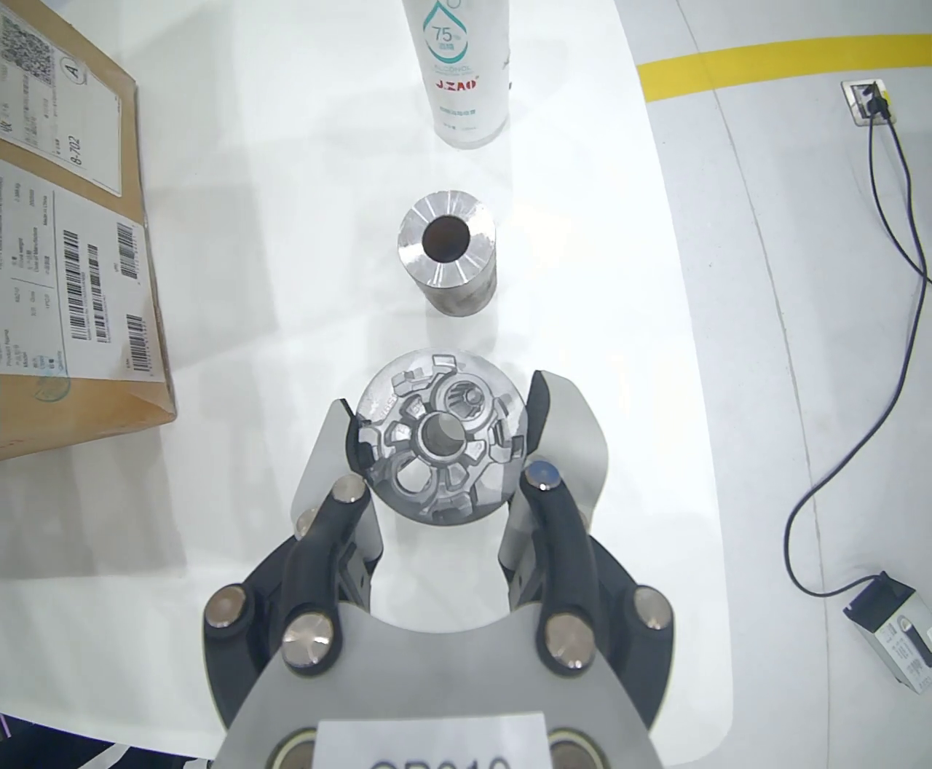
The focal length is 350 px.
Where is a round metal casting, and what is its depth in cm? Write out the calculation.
Location: (438, 451)
Endpoints: (442, 349), (442, 524)
Apparent size = 524 - 349 = 175 px
Real size ≈ 5.4 cm
Depth = focal length × real size / apparent size = 350 × 5.4 / 175 = 10.8 cm
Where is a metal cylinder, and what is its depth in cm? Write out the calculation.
Location: (448, 255)
Endpoints: (399, 254), (495, 252)
Apparent size = √((495 - 399)² + (254 - 252)²) = 96 px
Real size ≈ 3.7 cm
Depth = focal length × real size / apparent size = 350 × 3.7 / 96 = 13.5 cm
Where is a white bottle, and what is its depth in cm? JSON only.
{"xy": [461, 65], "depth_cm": 12.9}
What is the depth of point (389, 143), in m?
0.188
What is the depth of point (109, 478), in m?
0.223
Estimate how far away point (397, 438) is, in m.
0.110
